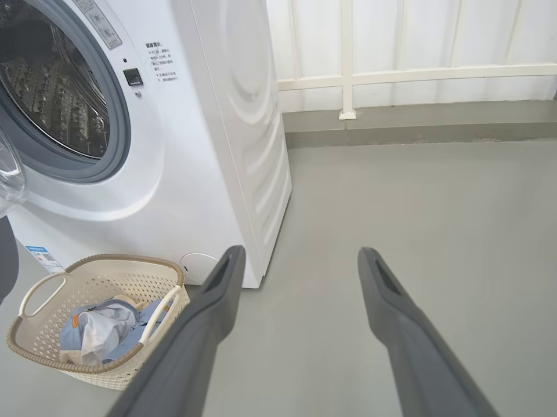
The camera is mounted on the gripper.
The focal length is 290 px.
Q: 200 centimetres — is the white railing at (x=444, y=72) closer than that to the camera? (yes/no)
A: Yes
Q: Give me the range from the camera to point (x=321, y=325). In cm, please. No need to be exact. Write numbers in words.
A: Fifty-four centimetres
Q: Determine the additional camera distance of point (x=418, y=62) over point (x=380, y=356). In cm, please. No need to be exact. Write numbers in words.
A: Fifty-five centimetres
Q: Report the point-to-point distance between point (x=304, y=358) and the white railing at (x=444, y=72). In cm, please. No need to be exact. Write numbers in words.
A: One hundred six centimetres
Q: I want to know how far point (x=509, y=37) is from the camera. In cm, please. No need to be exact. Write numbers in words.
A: Eighty-nine centimetres
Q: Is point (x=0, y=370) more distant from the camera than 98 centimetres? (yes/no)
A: No
